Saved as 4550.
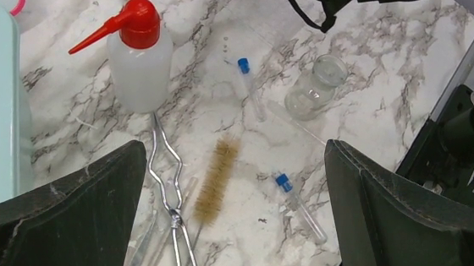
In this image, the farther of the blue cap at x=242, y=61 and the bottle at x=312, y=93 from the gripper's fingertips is the blue cap.
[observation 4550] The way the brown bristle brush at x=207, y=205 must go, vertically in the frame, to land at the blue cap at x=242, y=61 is up.
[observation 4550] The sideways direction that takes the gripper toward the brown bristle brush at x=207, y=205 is left.
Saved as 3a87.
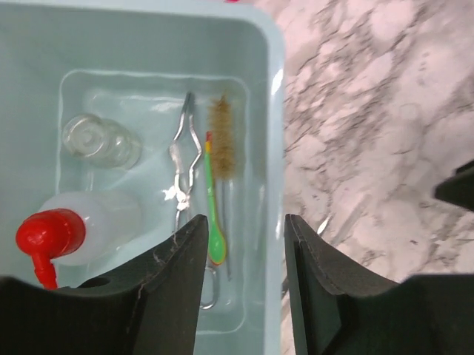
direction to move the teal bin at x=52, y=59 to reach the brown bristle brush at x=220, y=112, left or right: right
